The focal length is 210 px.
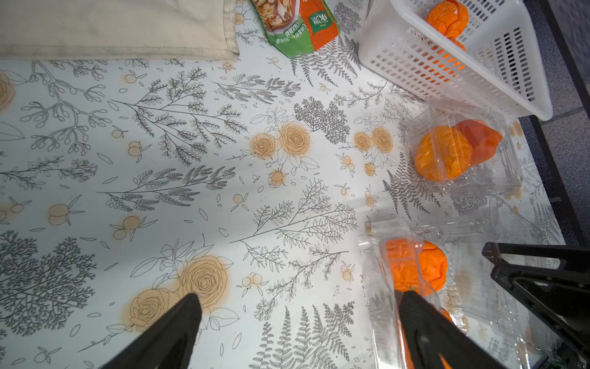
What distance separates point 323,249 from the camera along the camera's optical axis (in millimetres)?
241

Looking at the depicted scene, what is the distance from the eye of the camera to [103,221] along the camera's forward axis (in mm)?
170

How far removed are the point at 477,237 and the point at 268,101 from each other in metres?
0.404

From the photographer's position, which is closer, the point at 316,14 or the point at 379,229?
the point at 379,229

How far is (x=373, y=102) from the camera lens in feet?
1.084

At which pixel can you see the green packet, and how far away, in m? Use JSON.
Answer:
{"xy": [296, 29], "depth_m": 0.286}

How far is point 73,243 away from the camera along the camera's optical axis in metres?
0.160

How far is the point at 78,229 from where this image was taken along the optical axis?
16.3 cm

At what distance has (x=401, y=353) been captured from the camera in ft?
0.757

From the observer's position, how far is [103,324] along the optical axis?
15.6 centimetres

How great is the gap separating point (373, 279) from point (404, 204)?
11.6cm

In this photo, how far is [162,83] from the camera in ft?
0.691

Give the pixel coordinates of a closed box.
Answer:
(504,165)

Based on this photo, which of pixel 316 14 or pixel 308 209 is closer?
pixel 308 209

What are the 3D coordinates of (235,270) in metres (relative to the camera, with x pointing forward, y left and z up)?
(0.200, 0.060, -0.078)

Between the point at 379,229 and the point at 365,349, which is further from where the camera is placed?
the point at 379,229

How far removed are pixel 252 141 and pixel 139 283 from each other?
6.23 inches

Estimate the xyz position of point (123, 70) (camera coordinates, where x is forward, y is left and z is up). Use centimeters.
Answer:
(19.9, 16.8, 10.1)

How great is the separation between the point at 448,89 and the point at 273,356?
417mm
